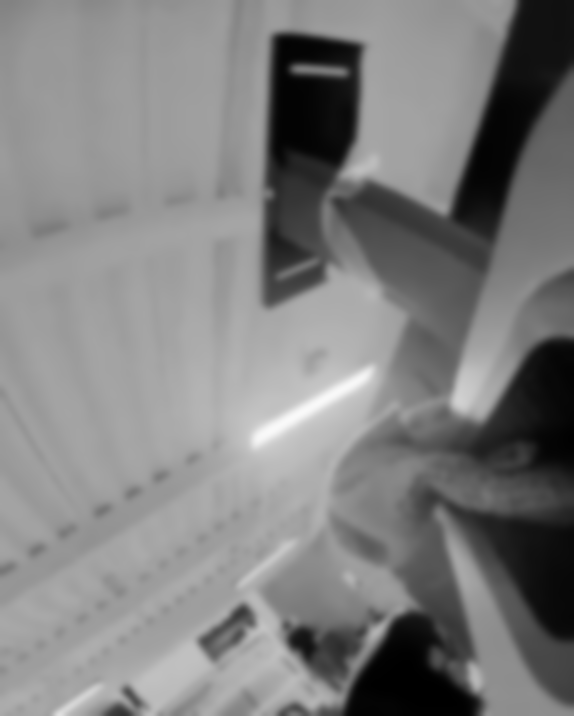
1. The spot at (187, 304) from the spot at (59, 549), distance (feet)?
5.7 ft.
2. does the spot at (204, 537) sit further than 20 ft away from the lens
No.
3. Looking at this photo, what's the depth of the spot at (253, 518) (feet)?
12.4 ft.
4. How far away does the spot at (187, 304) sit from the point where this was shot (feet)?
5.7 ft.
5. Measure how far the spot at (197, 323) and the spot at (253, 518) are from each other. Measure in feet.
9.3 ft.
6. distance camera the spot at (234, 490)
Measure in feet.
10.6 ft.
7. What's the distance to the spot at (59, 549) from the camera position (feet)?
5.8 ft.
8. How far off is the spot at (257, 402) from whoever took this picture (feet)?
8.7 ft.
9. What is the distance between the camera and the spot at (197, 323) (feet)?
6.0 ft.
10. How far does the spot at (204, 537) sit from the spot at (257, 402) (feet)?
6.3 ft.
